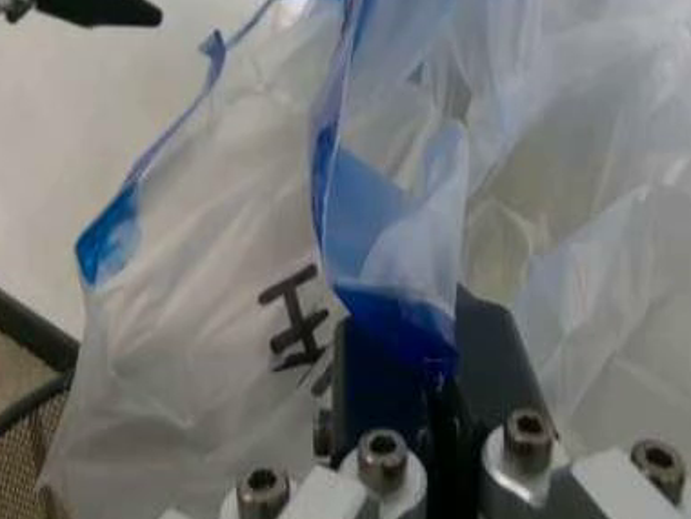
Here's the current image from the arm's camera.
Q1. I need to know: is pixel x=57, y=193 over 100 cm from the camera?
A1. No.

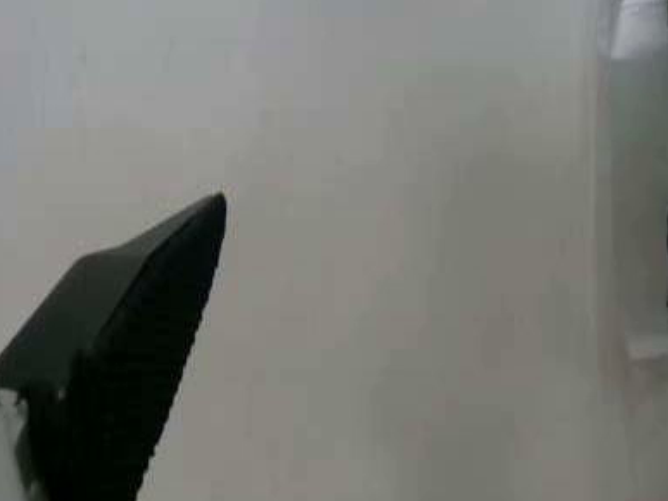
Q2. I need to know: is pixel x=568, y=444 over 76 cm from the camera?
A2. No.

